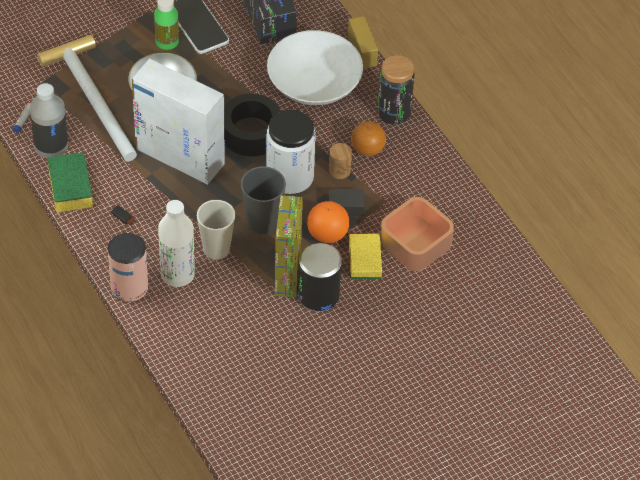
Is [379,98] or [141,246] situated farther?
[379,98]

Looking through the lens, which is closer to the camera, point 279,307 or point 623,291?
point 279,307

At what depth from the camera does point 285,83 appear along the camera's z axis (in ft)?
13.947

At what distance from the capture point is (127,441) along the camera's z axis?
463.3 centimetres

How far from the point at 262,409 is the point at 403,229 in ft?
1.514

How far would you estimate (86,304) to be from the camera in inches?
190.47

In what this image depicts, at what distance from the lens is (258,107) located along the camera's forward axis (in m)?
4.184

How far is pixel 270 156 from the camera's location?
13.256ft

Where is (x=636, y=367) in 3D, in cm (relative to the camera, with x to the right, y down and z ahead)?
(67.5, 27.2, 477.7)

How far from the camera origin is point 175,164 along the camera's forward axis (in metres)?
4.121

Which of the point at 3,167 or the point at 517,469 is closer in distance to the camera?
the point at 517,469

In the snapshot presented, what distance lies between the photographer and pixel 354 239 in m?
4.014

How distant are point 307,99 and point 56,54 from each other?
1.595ft

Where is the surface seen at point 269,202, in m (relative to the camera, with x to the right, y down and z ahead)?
(-0.089, -0.066, 3.956)

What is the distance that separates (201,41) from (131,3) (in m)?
0.175

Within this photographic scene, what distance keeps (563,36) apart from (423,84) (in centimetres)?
37.4

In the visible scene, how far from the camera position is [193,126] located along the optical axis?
4.000 meters
